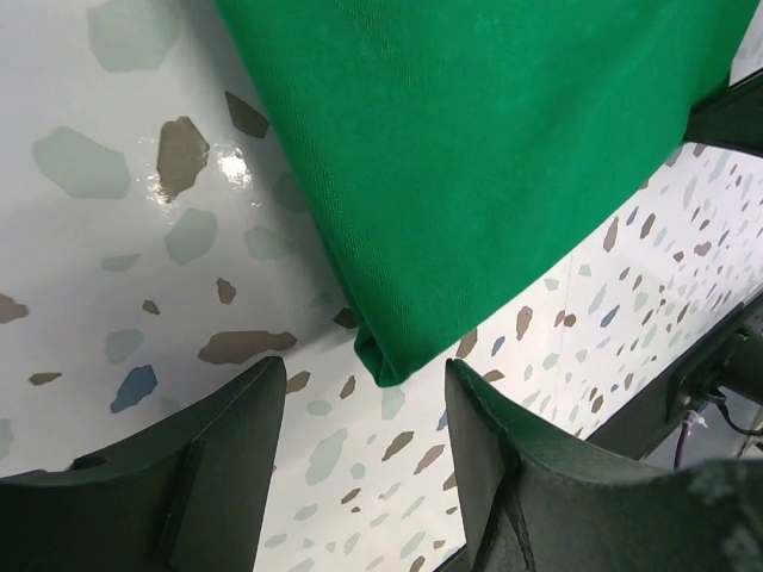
The gripper needs to line up with the green cloth seen at (461,136); what side-to-side move does that take?
Answer:
Right 0.030 meters.
Suppose you drive the end effector forward by 0.07 meters. Would you still come up short of the green cloth seen at (461,136)? Return a boolean.
Answer:
False
